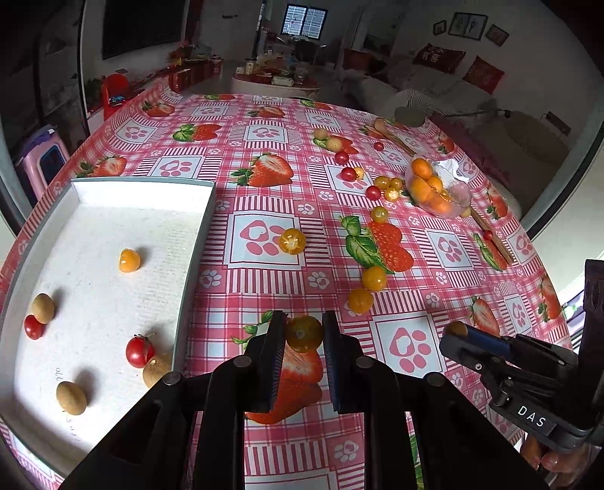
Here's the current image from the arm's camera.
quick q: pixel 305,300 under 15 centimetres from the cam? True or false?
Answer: false
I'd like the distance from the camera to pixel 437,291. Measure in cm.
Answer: Depth: 23.3 centimetres.
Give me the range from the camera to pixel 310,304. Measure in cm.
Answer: The depth is 19.5 centimetres.
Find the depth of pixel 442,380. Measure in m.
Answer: I'd say 0.064 metres.
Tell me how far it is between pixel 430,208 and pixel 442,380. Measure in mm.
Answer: Roughly 300 millimetres in a straight line.
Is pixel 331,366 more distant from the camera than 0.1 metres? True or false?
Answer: false
